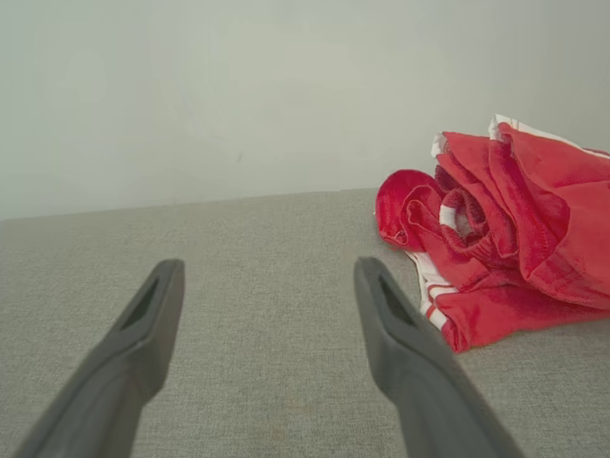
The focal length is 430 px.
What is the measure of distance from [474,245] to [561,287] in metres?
0.05

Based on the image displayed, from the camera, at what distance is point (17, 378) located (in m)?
0.26

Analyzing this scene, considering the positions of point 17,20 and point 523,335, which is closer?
point 523,335

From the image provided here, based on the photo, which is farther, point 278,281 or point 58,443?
point 278,281

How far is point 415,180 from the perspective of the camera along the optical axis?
1.196 feet

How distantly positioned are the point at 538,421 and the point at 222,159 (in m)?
0.49

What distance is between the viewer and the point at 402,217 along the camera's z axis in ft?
1.13

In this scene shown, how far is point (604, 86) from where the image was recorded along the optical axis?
550 millimetres

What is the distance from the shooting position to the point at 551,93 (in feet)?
1.82

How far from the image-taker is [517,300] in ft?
0.88

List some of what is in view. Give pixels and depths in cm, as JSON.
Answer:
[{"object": "garment", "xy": [555, 240], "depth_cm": 25.0}]

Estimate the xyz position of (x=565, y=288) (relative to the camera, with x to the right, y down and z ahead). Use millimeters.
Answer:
(142, 33, 242)

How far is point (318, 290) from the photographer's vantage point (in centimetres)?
31.0

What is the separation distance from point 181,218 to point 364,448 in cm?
28.9

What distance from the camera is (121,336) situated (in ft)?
0.27

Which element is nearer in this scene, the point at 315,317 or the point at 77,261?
the point at 315,317

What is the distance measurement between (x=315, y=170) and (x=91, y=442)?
0.56 metres

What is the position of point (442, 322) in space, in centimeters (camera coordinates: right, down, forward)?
(8.1, 5.5, 25.9)
